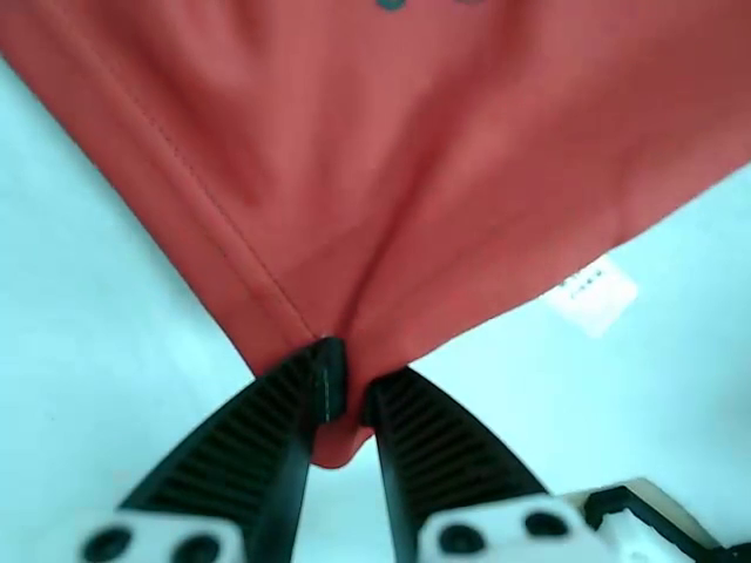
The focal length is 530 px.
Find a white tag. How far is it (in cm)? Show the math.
Pixel: (593, 294)
Edge pixels: (567, 321), (619, 266)
Span in the image = sqrt((619 - 567)**2 + (321 - 266)**2) = 76 px
Actual span ~ 2.3 cm
Distance = focal length * actual span / span in the image = 530 * 2.3 / 76 = 16.0 cm
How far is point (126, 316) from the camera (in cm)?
16.4
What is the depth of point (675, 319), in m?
0.170
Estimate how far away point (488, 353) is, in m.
0.174
